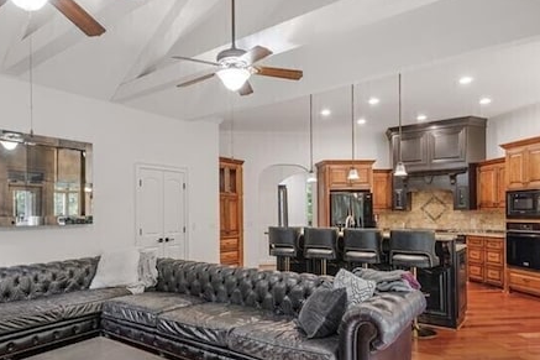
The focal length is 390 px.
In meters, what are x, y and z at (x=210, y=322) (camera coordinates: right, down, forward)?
(-0.48, 1.15, 3.02)

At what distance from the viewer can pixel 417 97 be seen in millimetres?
6630

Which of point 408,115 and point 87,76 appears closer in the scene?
point 87,76

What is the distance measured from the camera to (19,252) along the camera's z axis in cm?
413

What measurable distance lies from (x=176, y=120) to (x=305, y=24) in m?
3.33

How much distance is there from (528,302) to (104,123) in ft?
21.4

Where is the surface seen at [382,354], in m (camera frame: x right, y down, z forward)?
(0.72, 1.13, 2.54)

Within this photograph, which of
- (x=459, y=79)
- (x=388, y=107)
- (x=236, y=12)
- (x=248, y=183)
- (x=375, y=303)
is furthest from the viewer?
(x=248, y=183)

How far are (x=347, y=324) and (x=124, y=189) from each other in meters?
4.05

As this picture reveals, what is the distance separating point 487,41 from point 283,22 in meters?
1.97

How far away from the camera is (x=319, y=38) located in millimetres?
3770

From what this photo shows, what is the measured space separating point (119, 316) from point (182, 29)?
11.4 feet

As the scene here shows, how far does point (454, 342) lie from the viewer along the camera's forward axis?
4.09 m

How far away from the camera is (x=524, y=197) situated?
6497mm

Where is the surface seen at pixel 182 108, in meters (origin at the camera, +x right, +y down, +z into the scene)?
(-1.39, -1.12, 6.07)

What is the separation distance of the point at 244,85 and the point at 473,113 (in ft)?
18.7

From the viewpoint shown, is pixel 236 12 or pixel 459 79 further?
pixel 459 79

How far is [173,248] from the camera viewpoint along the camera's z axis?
613cm

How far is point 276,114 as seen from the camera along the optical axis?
7396mm

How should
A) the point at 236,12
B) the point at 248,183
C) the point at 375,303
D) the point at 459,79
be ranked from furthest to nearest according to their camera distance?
1. the point at 248,183
2. the point at 459,79
3. the point at 236,12
4. the point at 375,303

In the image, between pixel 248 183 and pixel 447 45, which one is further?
pixel 248 183

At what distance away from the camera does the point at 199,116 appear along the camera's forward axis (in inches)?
248

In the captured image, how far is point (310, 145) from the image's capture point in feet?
29.3
